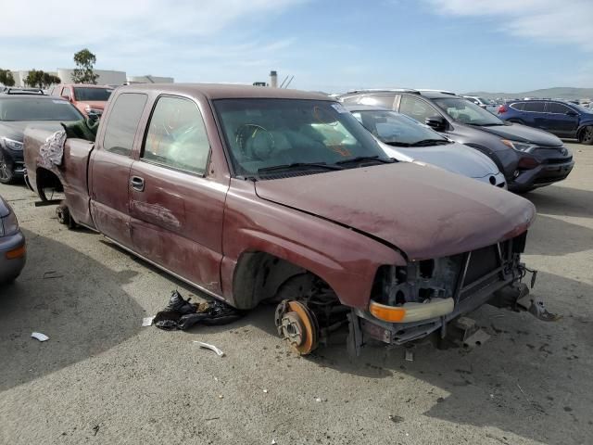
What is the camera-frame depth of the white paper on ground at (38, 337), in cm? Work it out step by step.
Edge pixels: (32, 332), (47, 340)
Actual size parallel to the image plane ~ 13.1 cm
Apparent size = sqrt((47 - 32)**2 + (340 - 332)**2) = 17 px
Focal length ~ 470 px
Depth = focal length * actual size / apparent size = 470 * 13.1 / 17 = 362.2 cm
